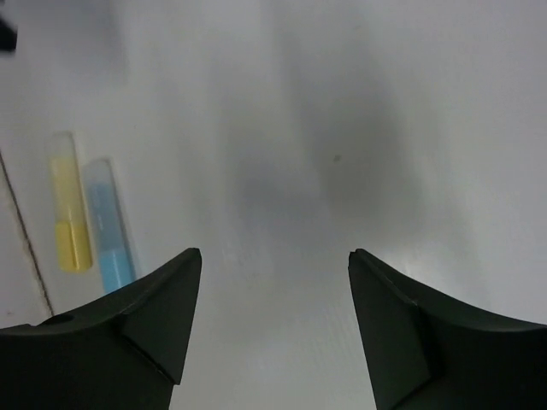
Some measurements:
Operator: What's the depth to the light-blue marker? (Unit: inches) No need to be exact.
Robot: Around 11 in
Operator: can u tell if the light-blue marker is left or right of gripper
Robot: Left
